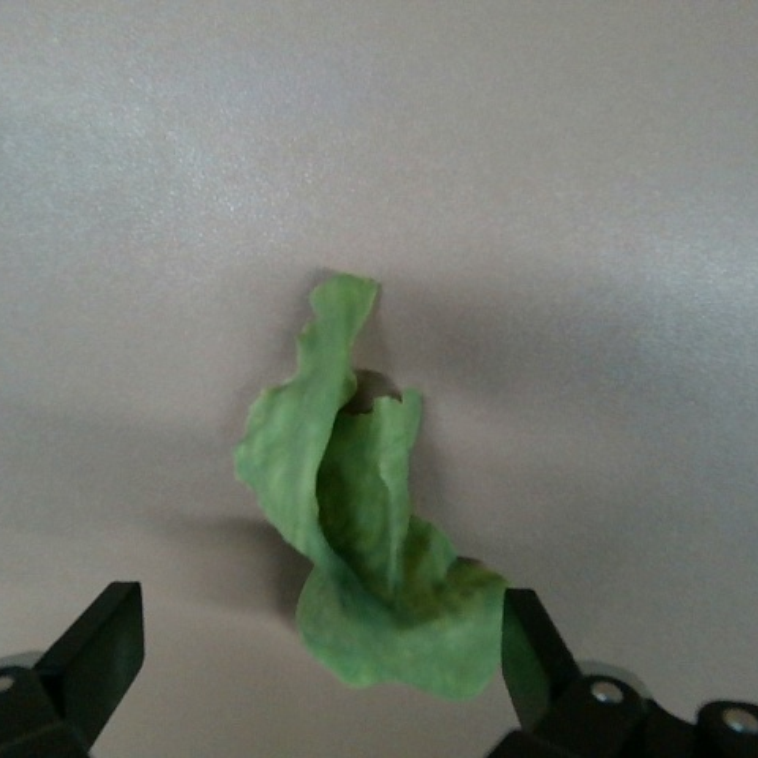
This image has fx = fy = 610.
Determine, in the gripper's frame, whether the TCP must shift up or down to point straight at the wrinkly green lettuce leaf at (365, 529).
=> Up
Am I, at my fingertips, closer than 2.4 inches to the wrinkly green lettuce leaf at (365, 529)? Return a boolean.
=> True
